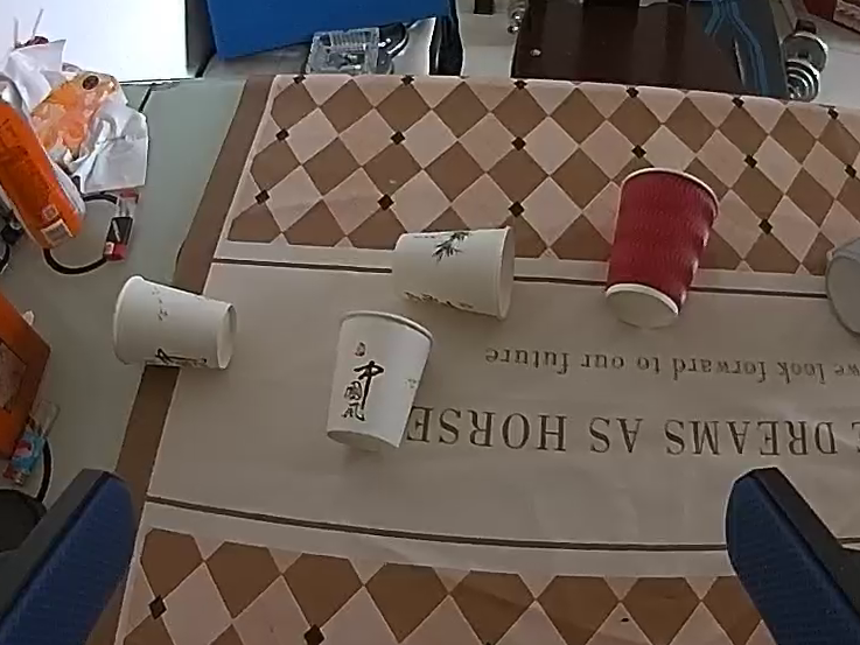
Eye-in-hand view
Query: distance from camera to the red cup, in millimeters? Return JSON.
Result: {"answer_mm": 543}
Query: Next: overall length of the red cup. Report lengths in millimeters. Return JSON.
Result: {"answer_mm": 130}
